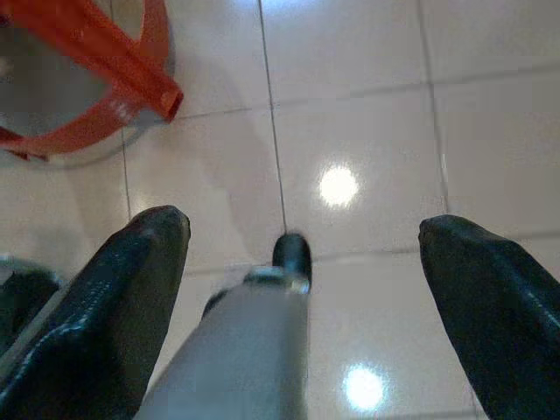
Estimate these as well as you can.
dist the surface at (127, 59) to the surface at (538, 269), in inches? It's about 23.0 in.
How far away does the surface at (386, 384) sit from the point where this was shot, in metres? The depth is 0.624 m.
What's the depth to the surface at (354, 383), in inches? About 24.9 in from the camera.
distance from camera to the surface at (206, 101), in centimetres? Depth: 65.9 cm.
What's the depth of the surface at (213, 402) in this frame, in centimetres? 12.3 cm or so.
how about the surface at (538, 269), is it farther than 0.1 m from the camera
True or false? False
